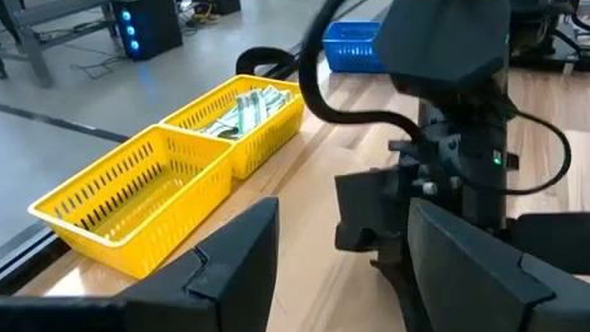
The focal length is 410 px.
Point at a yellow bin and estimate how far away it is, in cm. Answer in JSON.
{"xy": [124, 212], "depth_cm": 41.3}
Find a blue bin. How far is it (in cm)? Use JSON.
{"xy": [357, 60], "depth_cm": 67.8}
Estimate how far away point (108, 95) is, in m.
2.871
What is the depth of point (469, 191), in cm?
21.8
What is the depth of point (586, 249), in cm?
17.9
